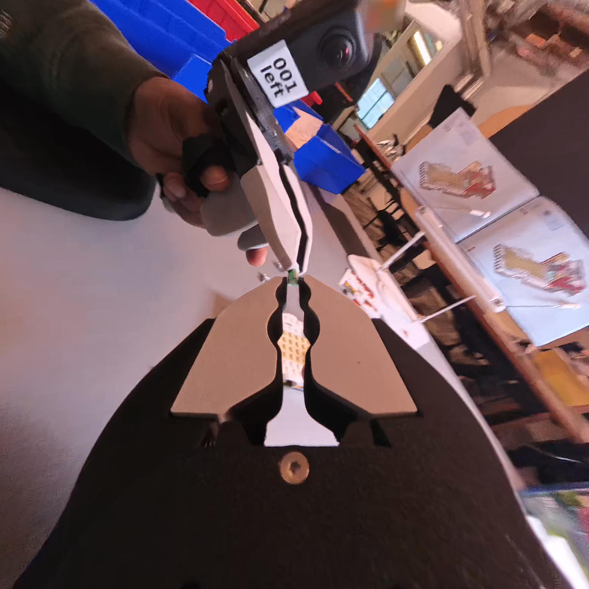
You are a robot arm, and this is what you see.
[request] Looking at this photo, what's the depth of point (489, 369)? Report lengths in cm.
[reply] Roughly 207.9 cm
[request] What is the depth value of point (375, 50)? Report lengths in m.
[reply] Roughly 2.629 m
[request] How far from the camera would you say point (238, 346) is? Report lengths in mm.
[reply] Roughly 83 mm
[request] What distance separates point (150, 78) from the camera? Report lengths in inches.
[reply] Roughly 6.8 in
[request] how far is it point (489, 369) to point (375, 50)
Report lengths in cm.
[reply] Roughly 336.3 cm
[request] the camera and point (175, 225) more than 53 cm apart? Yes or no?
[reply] No
